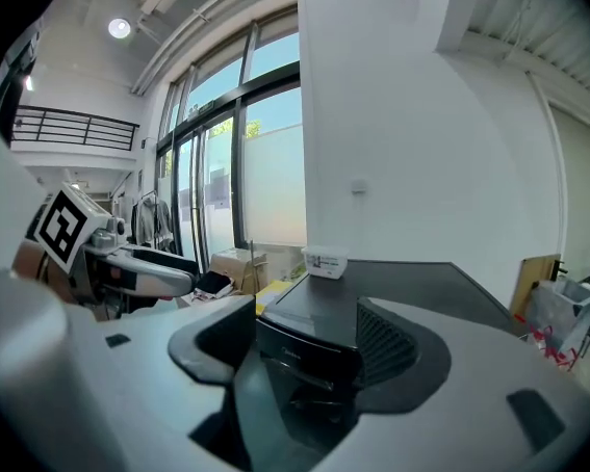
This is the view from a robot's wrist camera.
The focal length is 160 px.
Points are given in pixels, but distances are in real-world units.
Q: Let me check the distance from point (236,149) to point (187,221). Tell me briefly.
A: Close to 148 cm.
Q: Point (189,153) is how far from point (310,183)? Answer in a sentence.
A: I get 227 cm.
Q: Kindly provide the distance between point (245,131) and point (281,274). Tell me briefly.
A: Just about 171 cm.
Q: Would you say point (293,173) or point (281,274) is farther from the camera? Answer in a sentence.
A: That's point (281,274).
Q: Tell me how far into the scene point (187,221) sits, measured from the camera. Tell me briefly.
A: Maybe 229 cm.
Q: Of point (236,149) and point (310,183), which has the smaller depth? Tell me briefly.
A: point (310,183)
